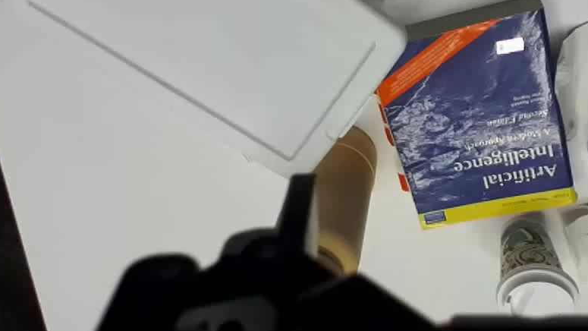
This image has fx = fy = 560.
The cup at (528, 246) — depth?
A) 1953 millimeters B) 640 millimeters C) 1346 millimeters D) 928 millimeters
B)
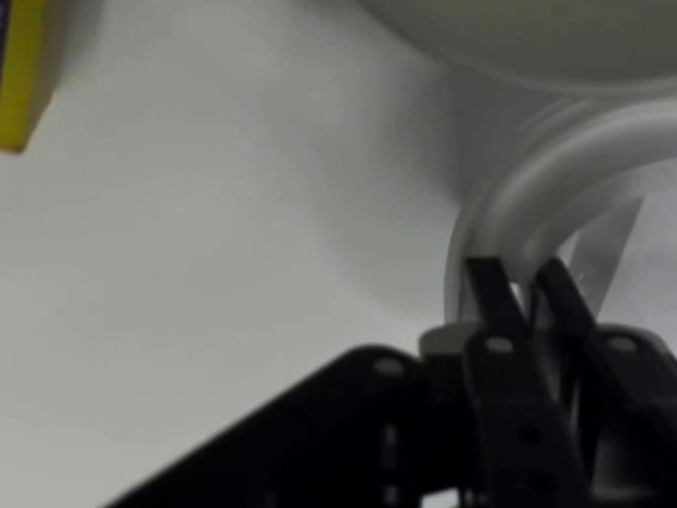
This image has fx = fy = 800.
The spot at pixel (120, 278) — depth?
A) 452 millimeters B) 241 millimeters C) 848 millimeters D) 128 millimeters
B)
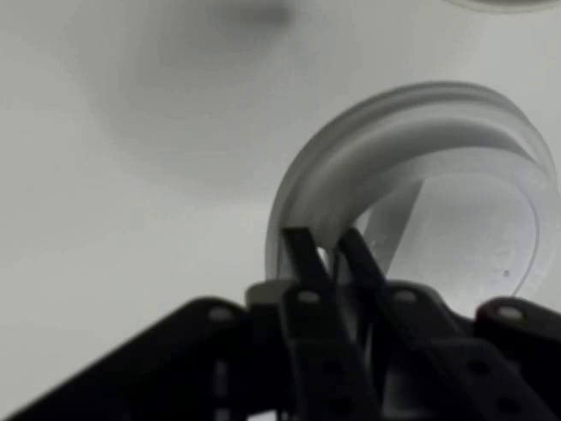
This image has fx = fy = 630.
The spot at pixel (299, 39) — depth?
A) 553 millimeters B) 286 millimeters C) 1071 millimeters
B)
